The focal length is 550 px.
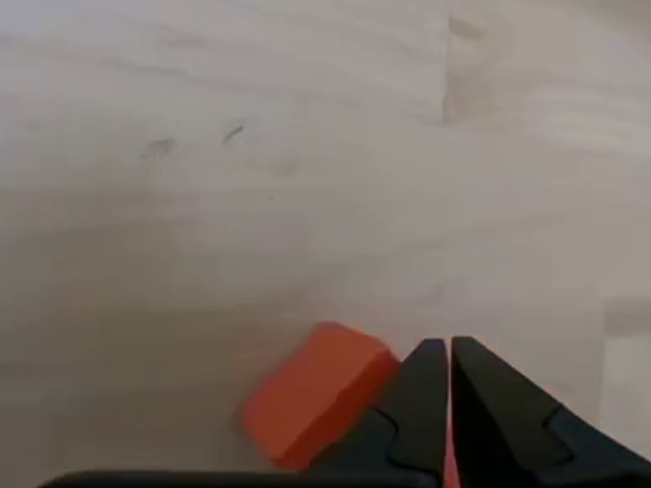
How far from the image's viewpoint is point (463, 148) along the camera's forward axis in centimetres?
14.1

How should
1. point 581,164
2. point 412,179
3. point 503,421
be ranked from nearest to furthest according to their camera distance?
point 503,421 < point 412,179 < point 581,164

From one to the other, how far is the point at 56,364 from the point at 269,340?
4.1cm

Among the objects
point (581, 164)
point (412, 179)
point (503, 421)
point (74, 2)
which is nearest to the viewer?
point (503, 421)

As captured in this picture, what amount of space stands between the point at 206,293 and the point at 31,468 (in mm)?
45

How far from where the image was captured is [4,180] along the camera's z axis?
10.4cm

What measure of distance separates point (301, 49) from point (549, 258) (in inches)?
3.60

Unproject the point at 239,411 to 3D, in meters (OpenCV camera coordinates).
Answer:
(-0.019, 0.037, 0.121)

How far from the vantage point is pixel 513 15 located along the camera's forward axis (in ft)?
0.478

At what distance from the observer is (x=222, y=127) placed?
0.386 ft

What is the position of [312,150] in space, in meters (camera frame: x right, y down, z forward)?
(-0.003, -0.021, 0.125)

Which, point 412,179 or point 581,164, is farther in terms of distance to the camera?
point 581,164

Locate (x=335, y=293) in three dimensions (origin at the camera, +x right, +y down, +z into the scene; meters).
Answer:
(0.003, 0.012, 0.129)

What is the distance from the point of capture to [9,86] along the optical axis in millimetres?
104

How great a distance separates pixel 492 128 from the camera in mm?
144

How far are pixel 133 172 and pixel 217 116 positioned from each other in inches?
0.80

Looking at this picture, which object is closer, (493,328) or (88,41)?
(88,41)

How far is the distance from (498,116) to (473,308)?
5.3 centimetres

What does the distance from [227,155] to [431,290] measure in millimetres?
61

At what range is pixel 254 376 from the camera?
122 mm

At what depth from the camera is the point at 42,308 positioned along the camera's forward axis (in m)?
0.107

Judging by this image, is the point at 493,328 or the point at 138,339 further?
the point at 493,328

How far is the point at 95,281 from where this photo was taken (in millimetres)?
110
